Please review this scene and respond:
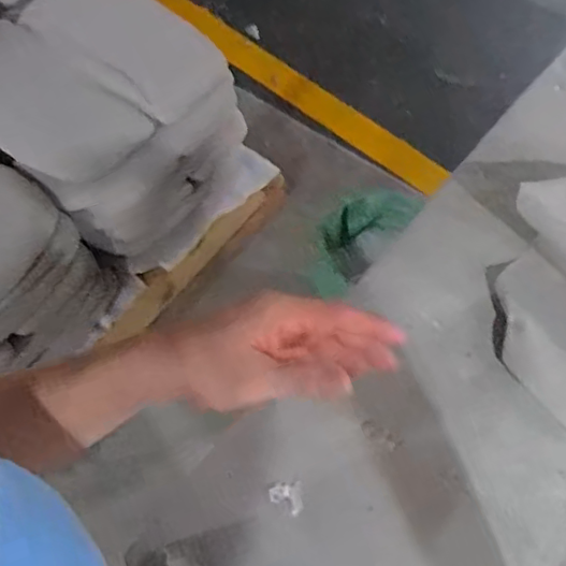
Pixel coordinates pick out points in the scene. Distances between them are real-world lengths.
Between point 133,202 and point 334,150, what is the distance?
87.0cm

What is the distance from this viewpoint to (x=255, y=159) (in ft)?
5.540

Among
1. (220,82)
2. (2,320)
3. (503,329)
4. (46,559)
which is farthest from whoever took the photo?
(220,82)

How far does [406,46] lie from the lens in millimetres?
2159

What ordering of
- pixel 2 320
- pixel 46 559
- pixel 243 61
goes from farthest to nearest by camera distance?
pixel 243 61
pixel 2 320
pixel 46 559

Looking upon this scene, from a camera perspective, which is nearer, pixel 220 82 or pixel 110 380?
pixel 110 380

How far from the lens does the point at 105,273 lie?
1.435m

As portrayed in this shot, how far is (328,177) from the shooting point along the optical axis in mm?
2035

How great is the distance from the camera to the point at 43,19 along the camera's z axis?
1.322 meters

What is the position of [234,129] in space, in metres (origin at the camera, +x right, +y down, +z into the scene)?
(-0.105, -0.338, 1.427)

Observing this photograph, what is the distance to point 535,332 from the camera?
2.469 ft

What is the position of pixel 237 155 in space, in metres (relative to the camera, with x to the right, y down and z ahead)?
(-0.114, -0.326, 1.655)

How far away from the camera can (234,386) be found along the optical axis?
1.333ft

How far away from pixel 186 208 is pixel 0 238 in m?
0.422

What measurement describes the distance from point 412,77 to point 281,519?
1761 mm

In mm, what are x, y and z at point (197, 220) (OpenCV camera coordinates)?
(-203, -149, 1557)

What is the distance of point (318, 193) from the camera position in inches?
80.89

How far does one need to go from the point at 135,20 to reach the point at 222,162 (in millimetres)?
371

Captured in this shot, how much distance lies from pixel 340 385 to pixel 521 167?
60.2cm

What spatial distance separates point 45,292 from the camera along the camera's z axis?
126.1 centimetres

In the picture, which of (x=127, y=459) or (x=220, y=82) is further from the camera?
(x=220, y=82)

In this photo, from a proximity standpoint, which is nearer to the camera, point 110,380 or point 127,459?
point 110,380

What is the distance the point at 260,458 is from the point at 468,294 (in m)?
0.318
